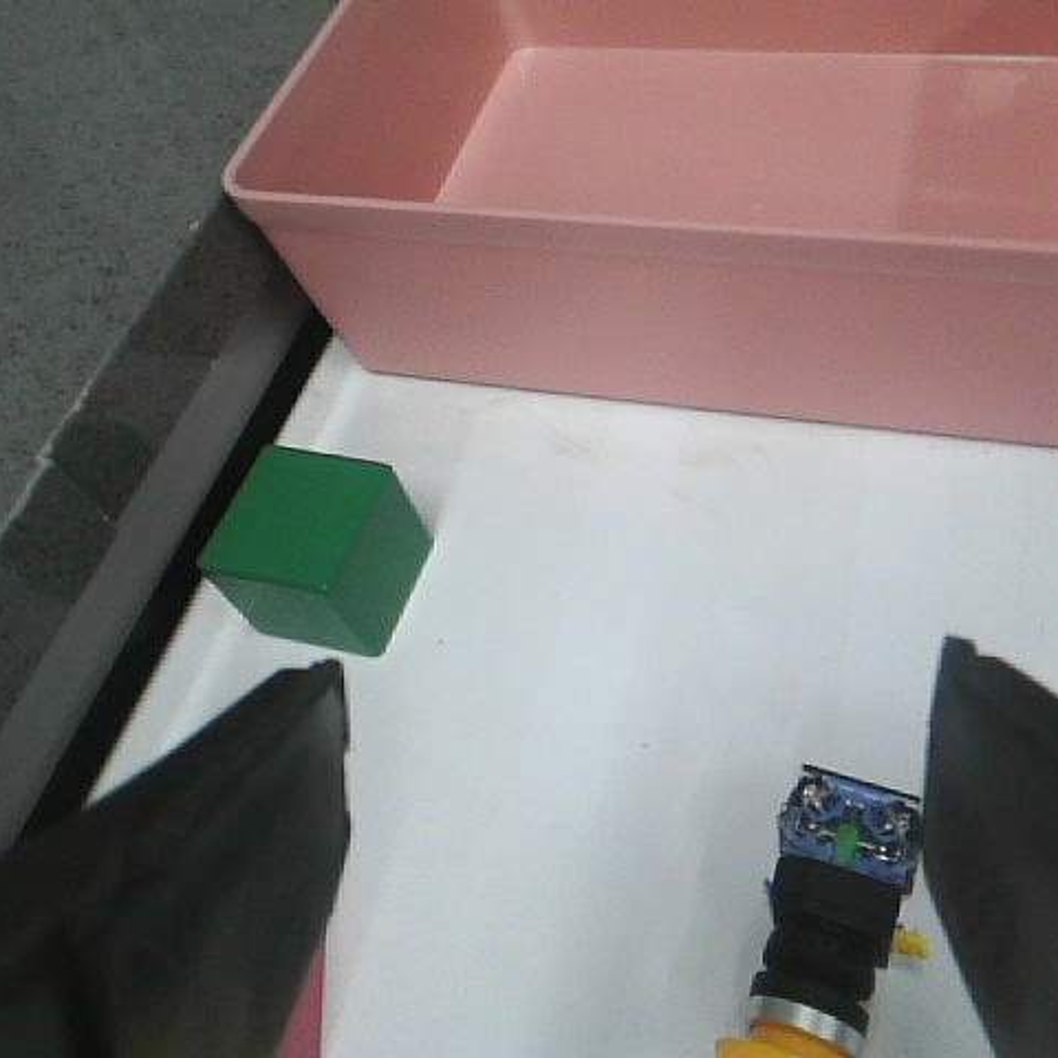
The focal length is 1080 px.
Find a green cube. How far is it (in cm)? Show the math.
Pixel: (320, 545)
Edge pixels: (232, 505), (411, 589)
Size in pixels = sqrt((411 - 232)**2 + (589 - 505)**2) = 198 px
Physical size ~ 6.3 cm
Distance from the camera = focal length * physical size / size in pixels = 1080 * 6.3 / 198 = 34.4 cm
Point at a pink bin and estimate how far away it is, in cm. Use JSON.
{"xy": [918, 214], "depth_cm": 43.6}
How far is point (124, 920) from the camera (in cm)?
6.9
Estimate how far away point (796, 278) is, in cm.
32.1
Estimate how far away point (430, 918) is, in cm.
31.1
